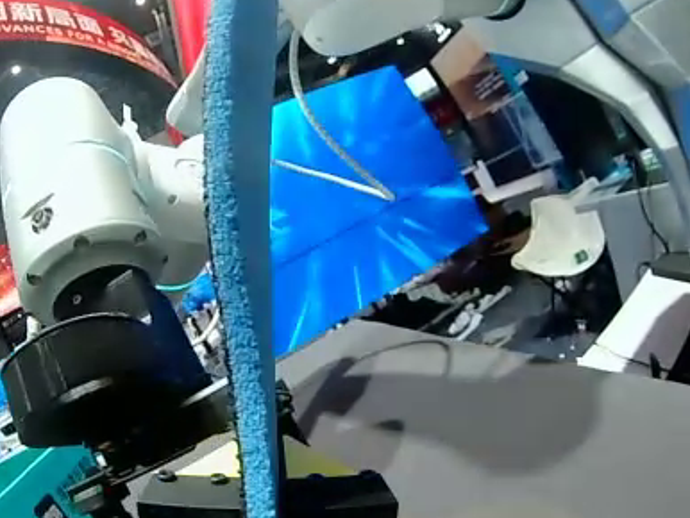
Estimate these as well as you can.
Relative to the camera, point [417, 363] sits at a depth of 1.7 feet.
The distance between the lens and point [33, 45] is 9.4 feet.
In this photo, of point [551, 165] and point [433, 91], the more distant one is point [433, 91].
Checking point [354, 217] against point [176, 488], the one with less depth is point [176, 488].
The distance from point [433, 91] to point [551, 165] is 10.3 feet.
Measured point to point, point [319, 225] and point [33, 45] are 14.1 feet apart.
